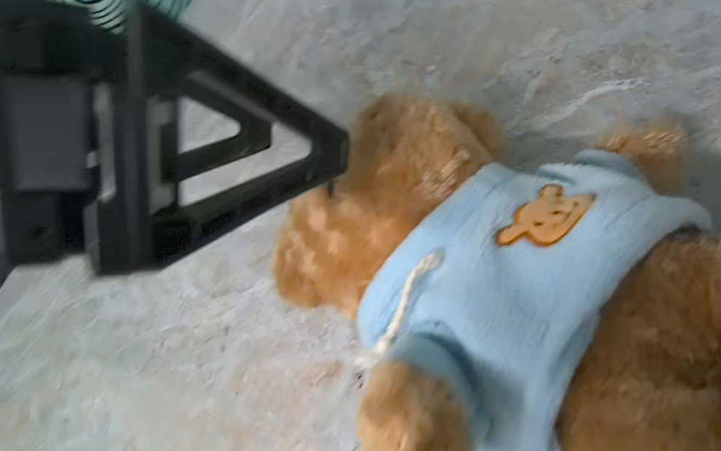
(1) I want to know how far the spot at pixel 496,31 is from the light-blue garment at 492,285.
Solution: 24.5 centimetres.
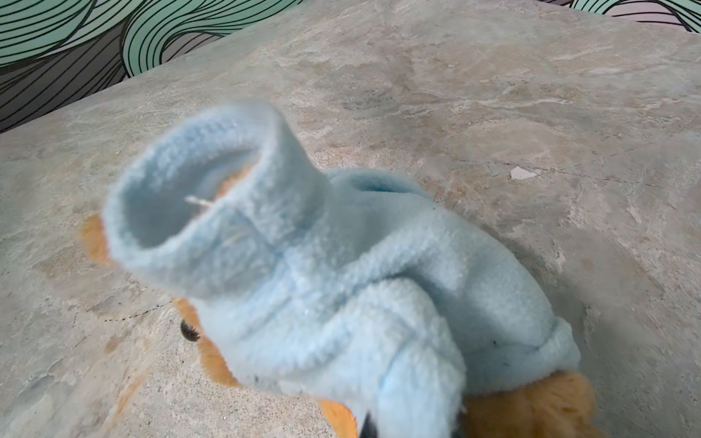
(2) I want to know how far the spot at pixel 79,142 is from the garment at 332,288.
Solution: 51.9 centimetres.
